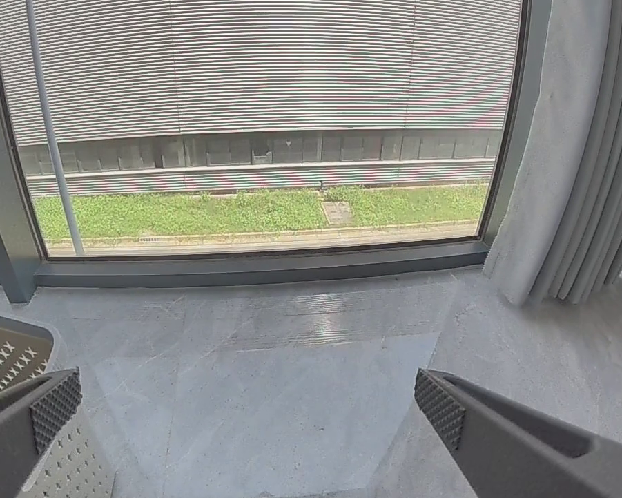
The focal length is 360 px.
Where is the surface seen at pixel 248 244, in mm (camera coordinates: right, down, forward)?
(-181, -11, 1049)

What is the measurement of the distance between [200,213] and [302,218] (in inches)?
11.49

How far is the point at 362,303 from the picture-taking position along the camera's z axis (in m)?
0.984

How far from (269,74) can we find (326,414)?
758 mm

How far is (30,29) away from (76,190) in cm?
44.3

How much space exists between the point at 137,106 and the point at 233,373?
66.7cm

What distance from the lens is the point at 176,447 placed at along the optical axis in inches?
23.52

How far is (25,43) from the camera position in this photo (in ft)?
1.952

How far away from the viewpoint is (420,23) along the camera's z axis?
2.607ft

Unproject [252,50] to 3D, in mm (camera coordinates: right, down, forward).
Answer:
(-125, -460, 749)

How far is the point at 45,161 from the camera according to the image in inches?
30.39

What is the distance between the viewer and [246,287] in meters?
0.999

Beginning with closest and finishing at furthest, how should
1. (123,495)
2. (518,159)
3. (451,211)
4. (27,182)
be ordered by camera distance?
(123,495) < (27,182) < (518,159) < (451,211)

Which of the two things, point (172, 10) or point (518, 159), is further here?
point (518, 159)

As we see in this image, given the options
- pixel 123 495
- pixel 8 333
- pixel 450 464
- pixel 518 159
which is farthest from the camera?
pixel 518 159

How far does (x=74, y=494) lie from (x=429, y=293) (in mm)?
938

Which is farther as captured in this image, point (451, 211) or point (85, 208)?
point (451, 211)

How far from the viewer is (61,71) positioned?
0.660 meters

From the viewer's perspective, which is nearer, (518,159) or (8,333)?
(8,333)

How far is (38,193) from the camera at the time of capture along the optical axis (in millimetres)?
815

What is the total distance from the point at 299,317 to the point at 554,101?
0.800 metres

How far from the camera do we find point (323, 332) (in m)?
0.886

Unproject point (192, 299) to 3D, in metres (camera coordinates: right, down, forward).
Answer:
(-0.315, 0.142, 0.939)
